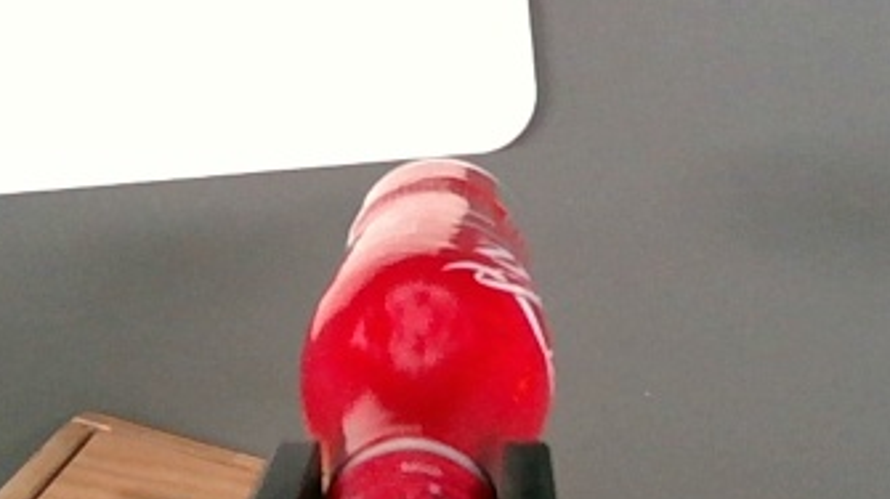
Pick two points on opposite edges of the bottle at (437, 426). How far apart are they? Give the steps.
Actual size: about 4.2 cm
Edge pixels: (306, 426), (543, 426)
Size in the image = 543 - 306 = 237 px
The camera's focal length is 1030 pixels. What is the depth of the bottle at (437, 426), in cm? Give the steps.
Depth = focal length * actual size / size in the image = 1030 * 4.2 / 237 = 18.3 cm
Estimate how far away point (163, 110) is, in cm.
58.8
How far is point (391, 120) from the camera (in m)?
0.581
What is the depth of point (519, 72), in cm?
57.1
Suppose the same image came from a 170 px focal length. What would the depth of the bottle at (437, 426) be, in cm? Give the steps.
Depth = focal length * actual size / size in the image = 170 * 4.2 / 237 = 3.0 cm
